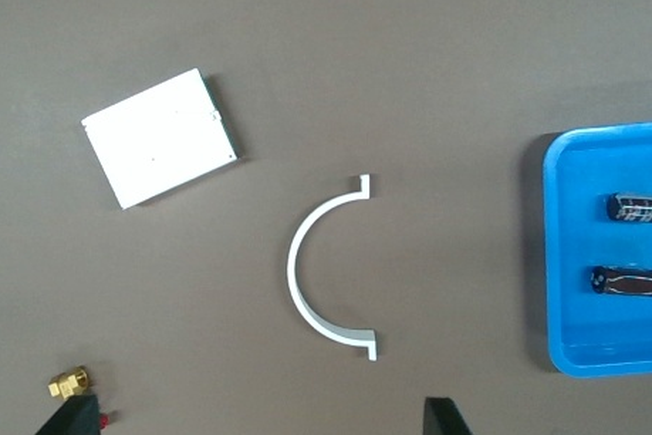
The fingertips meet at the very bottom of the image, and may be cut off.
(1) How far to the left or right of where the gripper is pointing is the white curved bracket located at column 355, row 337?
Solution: Roughly 7.4 cm to the right.
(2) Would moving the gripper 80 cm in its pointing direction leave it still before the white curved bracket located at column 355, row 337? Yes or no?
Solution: no
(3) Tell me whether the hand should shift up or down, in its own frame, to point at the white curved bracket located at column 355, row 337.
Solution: Move down.
